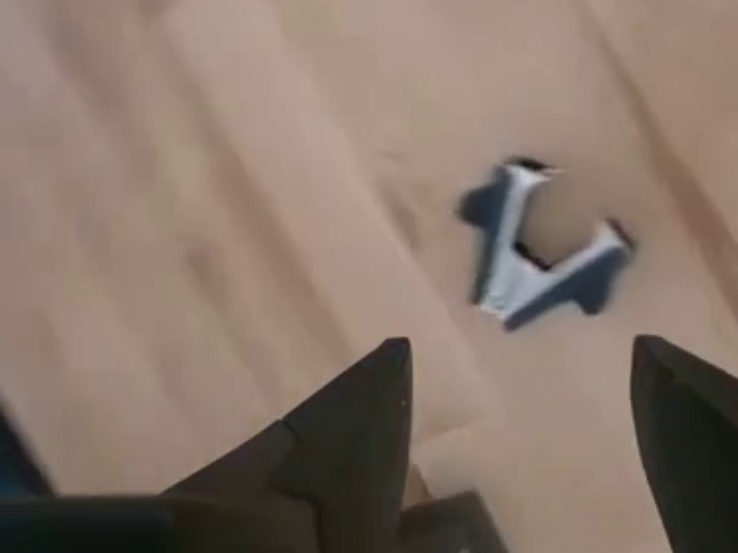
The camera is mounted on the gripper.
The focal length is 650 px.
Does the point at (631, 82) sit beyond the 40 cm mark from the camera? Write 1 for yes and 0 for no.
0
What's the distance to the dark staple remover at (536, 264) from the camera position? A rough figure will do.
Approx. 20 cm
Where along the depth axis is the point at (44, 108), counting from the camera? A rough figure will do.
Approx. 29 cm
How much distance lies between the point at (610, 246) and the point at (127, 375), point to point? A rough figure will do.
Approx. 23 cm
